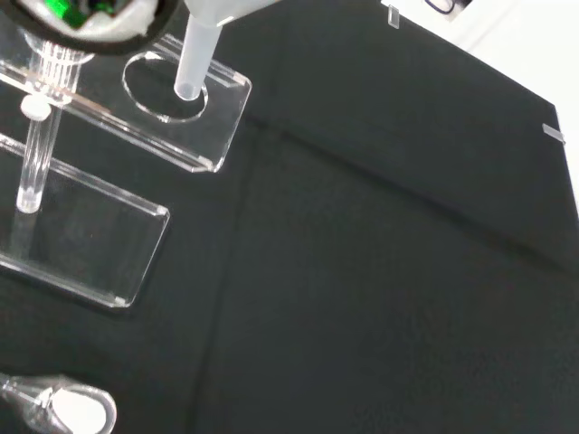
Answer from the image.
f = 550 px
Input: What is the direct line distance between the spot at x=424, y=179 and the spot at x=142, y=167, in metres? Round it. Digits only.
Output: 0.35
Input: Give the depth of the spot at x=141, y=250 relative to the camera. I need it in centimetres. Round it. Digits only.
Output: 45
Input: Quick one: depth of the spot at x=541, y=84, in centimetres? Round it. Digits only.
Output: 143
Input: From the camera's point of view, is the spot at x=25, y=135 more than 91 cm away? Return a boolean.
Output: false
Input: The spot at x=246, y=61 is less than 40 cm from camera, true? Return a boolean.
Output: false
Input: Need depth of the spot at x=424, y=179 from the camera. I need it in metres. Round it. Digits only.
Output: 0.68
